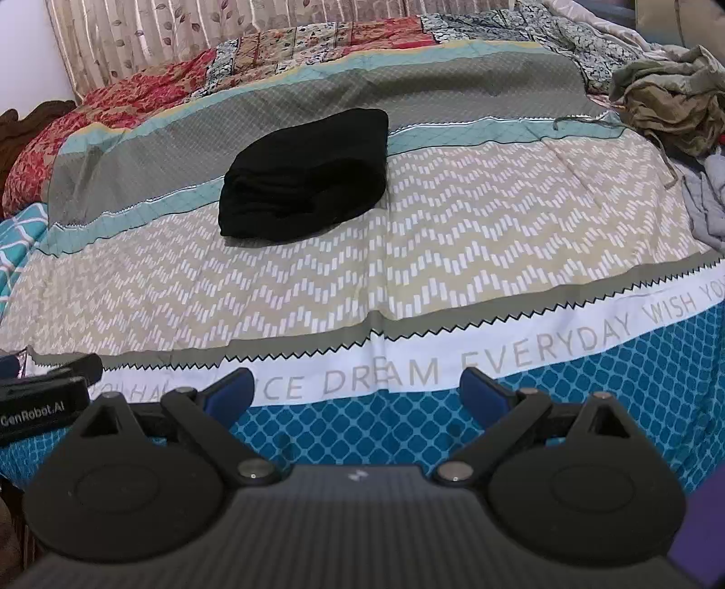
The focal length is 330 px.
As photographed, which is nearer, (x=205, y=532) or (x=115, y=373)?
(x=205, y=532)

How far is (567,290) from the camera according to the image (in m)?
0.229

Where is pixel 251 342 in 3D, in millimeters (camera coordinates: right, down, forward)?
(-87, 41, 275)

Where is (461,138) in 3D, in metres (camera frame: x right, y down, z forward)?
(0.154, -0.225, 0.441)

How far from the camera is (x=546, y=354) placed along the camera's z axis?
0.201 m

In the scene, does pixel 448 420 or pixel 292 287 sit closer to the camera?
pixel 448 420

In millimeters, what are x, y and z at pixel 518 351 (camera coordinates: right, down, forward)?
(111, 39, 209)

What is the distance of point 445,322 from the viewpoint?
240 mm

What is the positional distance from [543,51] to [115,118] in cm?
118.6

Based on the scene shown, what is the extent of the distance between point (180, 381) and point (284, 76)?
0.655 metres

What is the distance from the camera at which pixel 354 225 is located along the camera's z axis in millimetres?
358

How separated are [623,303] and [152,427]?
0.297 meters

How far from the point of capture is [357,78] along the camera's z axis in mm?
571

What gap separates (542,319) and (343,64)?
0.645 metres

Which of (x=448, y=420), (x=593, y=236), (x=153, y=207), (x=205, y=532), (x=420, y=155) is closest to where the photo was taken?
(x=205, y=532)

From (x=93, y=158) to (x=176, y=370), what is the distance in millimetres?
775

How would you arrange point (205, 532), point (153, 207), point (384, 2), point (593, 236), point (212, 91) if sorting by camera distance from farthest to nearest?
1. point (384, 2)
2. point (212, 91)
3. point (153, 207)
4. point (593, 236)
5. point (205, 532)

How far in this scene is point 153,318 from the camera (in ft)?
1.067

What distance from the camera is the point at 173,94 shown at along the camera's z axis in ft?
2.709

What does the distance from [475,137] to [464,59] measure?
0.888ft

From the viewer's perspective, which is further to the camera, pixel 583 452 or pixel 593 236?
pixel 593 236

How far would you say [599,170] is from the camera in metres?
0.325

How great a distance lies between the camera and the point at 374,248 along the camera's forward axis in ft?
1.010
